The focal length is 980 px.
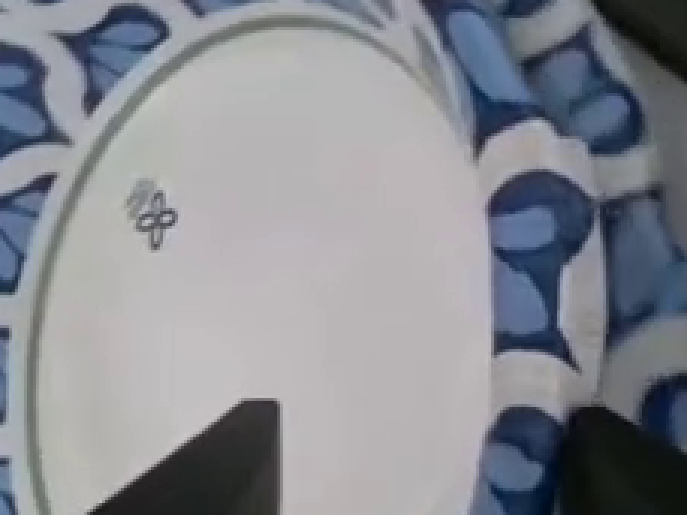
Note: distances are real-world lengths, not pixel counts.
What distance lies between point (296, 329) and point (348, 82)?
0.051 m

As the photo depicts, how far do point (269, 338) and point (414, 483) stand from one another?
0.152 feet

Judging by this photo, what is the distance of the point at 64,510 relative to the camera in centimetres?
21.5

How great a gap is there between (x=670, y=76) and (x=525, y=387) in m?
0.097

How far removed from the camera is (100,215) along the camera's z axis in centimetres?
23.3

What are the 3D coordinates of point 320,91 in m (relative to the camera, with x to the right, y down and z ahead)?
(-0.005, -0.034, 0.201)

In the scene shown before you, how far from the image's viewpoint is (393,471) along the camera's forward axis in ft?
0.597

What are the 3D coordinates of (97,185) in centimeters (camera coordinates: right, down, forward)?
(-5.9, -1.7, 23.3)

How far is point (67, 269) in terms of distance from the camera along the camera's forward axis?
23.5 cm

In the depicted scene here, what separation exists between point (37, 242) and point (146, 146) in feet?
0.118

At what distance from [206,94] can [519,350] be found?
12.7 cm

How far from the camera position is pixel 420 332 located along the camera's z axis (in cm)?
18.3

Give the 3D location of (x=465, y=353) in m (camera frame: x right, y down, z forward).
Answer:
(0.022, 0.017, 0.176)

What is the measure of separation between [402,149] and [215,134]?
49mm

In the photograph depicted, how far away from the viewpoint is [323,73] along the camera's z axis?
0.201 metres

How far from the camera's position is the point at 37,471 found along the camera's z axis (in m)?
0.218

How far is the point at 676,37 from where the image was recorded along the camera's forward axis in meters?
0.177

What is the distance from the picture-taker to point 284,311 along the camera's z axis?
8.06 inches
